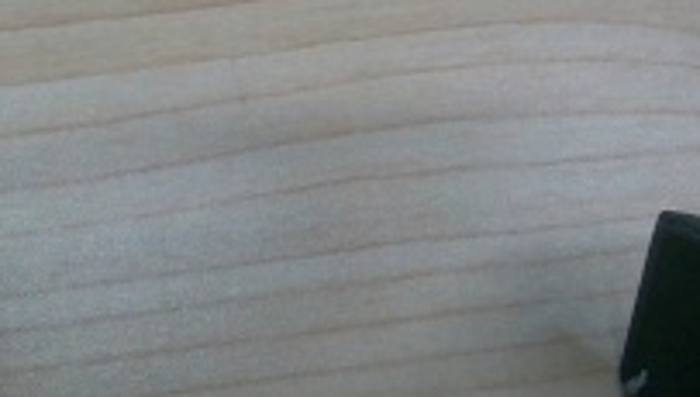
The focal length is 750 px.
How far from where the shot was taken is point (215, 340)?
9.7cm

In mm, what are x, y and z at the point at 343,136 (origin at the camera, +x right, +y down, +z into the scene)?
(-2, -9, 114)

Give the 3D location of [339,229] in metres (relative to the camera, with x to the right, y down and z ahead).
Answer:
(-0.002, 0.004, 0.107)

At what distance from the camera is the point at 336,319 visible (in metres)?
0.101

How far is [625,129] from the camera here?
0.124m

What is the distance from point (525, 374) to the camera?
0.103 metres

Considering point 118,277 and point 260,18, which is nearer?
point 118,277

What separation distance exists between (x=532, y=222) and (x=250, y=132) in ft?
0.140

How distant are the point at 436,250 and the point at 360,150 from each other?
0.061ft

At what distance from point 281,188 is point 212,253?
0.047 feet

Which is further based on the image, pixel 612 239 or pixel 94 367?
pixel 612 239

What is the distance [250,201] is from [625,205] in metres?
0.055

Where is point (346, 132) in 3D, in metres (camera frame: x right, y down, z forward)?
(-0.001, -0.010, 0.115)

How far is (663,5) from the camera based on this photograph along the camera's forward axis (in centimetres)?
13.7

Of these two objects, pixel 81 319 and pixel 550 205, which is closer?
pixel 81 319

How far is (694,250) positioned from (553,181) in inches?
1.34

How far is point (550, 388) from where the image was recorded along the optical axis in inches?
4.05

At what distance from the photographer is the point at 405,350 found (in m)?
0.101

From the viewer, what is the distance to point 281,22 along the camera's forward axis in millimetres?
122

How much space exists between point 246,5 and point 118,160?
0.115 feet

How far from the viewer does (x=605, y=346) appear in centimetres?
10.7
